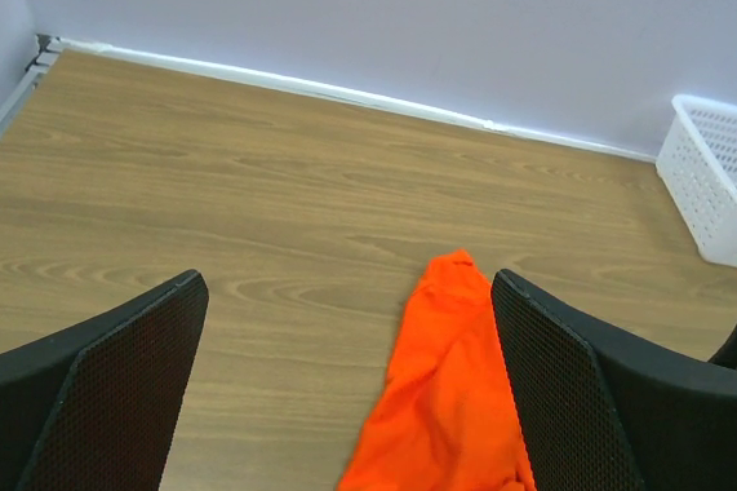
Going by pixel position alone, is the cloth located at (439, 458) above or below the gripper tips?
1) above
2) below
2)
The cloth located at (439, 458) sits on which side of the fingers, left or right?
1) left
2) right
2)
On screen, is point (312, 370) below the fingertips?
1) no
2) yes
2)
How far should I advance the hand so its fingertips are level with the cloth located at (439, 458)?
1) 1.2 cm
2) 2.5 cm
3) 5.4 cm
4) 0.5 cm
2)
